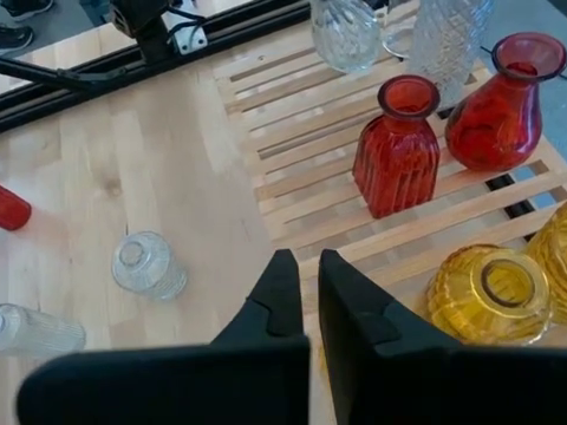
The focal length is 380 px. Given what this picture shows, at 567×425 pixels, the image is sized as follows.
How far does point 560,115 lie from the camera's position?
4.847 ft

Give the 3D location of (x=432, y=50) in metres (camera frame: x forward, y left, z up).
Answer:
(0.330, -0.127, 0.139)

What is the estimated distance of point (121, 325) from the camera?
1.598 feet

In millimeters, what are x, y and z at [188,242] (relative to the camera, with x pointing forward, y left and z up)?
(526, 131, -41)

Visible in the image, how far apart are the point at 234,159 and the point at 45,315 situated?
31.6cm

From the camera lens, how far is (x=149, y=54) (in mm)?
653

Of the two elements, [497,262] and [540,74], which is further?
[540,74]

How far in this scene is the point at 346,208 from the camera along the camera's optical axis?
335 mm

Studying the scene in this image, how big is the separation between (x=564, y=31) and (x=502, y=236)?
1855mm

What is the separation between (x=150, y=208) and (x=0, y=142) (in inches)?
13.75

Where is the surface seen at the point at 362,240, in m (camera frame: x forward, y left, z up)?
(0.321, -0.065, -0.023)

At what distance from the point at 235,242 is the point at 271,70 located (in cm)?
22.6

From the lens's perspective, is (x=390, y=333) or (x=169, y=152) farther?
(x=169, y=152)

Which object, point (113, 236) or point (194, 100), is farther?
point (194, 100)

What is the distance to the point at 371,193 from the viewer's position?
0.308 meters

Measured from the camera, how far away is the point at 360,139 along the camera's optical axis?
11.65 inches

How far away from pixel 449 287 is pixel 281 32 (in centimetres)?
59.1

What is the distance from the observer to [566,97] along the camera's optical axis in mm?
1506

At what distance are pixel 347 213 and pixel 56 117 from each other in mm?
594

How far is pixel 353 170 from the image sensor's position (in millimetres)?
332

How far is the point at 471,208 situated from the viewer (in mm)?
317

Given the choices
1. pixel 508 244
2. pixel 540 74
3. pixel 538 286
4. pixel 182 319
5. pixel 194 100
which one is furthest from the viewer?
pixel 194 100

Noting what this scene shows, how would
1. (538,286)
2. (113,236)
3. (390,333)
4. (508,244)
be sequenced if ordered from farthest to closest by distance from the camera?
1. (113,236)
2. (508,244)
3. (538,286)
4. (390,333)
